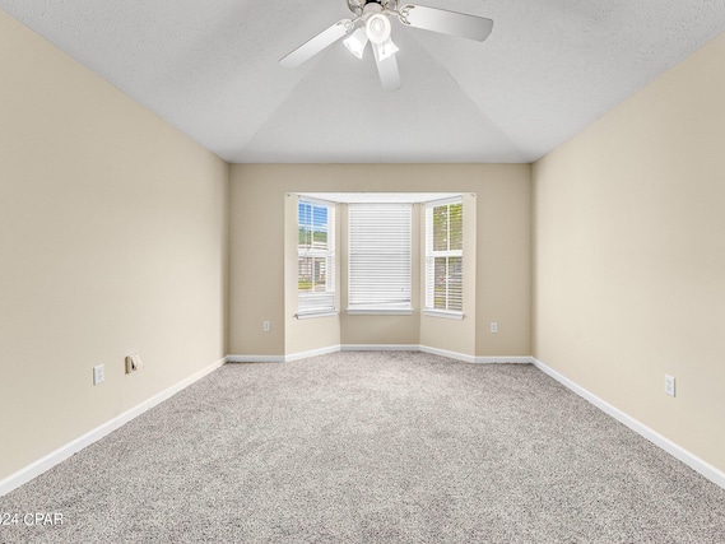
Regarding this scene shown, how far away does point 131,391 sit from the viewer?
8.94 feet

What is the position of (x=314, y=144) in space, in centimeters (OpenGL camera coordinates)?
(-50, 135, -380)

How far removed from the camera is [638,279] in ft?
7.70

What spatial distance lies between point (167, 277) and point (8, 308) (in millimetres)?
1270

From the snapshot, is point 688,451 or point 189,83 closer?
point 688,451

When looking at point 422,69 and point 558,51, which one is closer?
point 558,51

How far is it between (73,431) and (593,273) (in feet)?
12.5

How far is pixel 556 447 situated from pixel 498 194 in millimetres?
2741

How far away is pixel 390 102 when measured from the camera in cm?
327

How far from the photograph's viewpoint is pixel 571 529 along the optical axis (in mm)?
1472

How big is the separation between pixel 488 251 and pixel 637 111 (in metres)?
1.94

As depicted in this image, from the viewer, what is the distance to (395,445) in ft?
7.33

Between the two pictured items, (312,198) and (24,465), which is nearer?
(24,465)

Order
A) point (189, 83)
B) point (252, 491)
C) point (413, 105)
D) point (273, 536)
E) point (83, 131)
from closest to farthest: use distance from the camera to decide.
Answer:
point (273, 536) → point (252, 491) → point (83, 131) → point (189, 83) → point (413, 105)

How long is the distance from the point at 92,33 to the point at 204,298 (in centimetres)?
228

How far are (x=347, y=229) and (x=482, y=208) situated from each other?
5.82 feet

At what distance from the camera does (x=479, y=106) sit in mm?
3205

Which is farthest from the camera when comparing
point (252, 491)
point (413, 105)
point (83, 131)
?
point (413, 105)

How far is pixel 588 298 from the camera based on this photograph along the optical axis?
2.93 meters

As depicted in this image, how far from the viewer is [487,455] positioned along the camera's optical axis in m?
2.08

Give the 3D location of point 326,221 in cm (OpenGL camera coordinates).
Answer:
(-46, 68, -476)

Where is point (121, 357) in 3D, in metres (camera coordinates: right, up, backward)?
(-1.70, -0.61, -2.63)

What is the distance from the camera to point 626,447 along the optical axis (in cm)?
213
